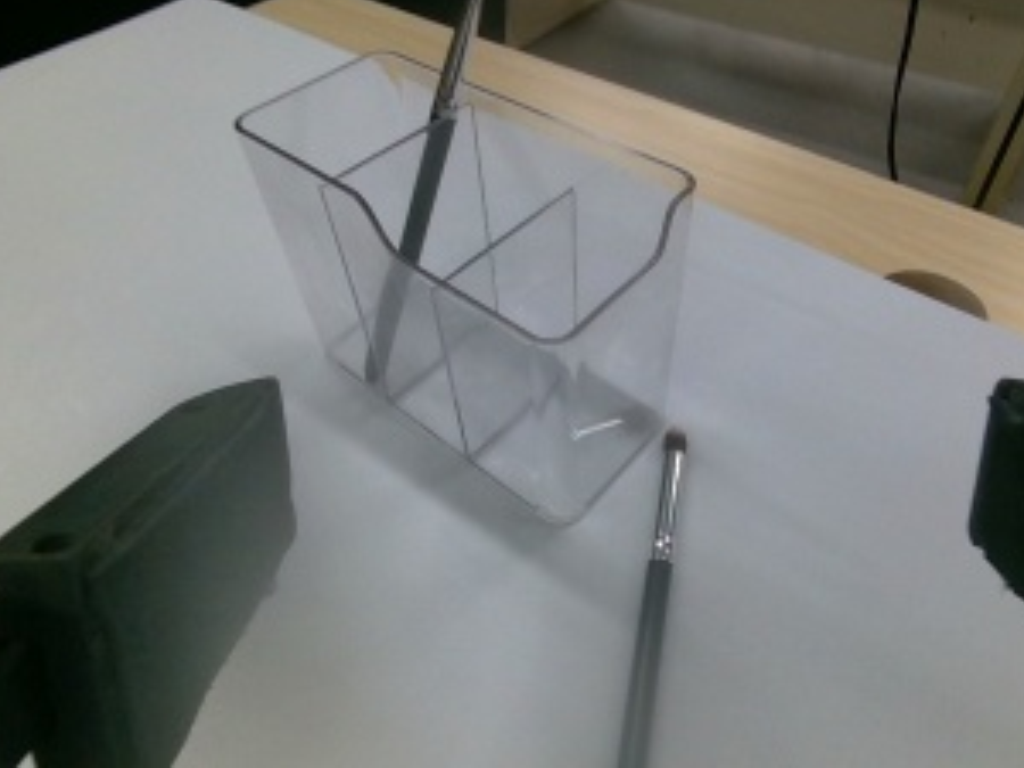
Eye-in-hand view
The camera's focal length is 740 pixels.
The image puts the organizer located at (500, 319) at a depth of 18.0 cm.
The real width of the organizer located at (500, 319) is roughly 15.2 cm.
